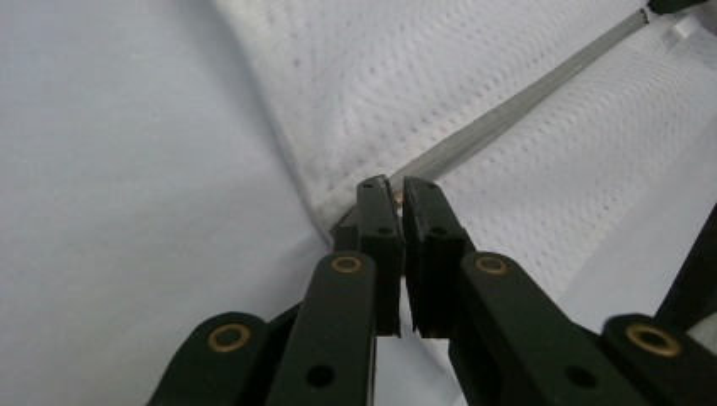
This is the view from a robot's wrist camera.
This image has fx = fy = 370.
How far is pixel column 256, row 68 from where the picture was taken, in cm?
Answer:
About 12 cm.
how far away is pixel column 535, row 246 from the camera in this shot
(in cm)
Answer:
17 cm, roughly.
Find the zipper. Give the pixel, then the depth in cm.
Answer:
column 523, row 97, 18 cm
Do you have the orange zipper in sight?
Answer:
no
Looking at this photo, what's the depth of the bag seen at column 440, row 76, in cm?
Answer:
About 16 cm from the camera.
